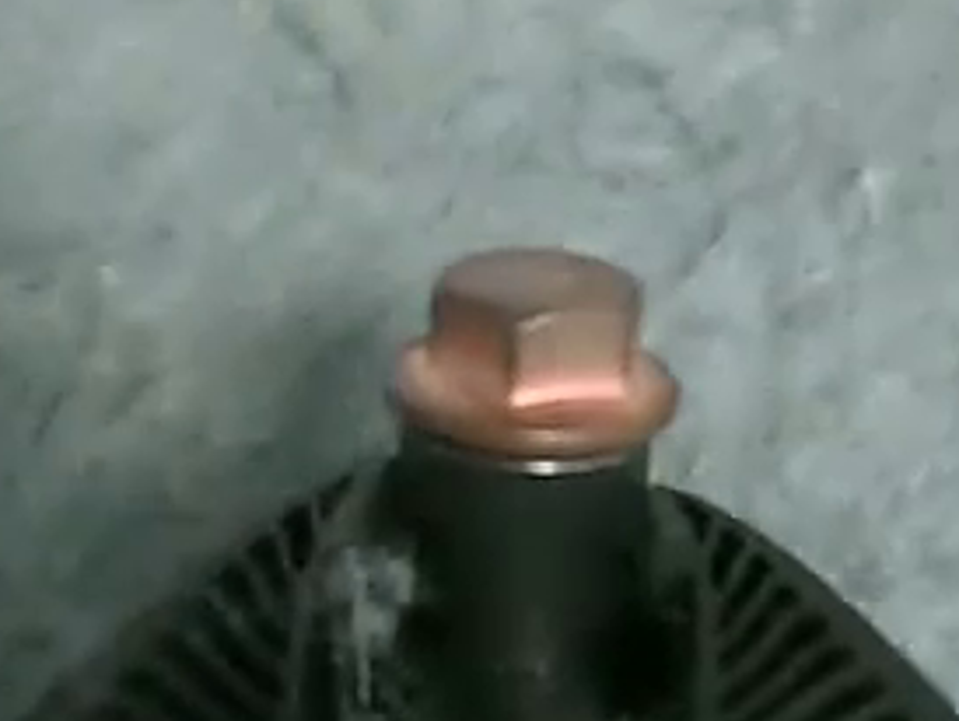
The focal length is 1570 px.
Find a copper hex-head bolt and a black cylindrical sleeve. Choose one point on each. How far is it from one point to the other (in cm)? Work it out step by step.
Copper hex-head bolt: at (533, 355), depth ≈ 10.3 cm
Black cylindrical sleeve: at (498, 684), depth ≈ 10.7 cm
Difference in the image plane ≈ 2.3 cm
Depth difference = 10.7 - 10.3 = 0.4 cm
Distance = √(difference in the image plane² + depth difference²) = √(2.3² + 0.4²) = 2.3 cm
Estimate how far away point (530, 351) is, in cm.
10.3
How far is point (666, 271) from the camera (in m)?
0.174
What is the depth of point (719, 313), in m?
0.171
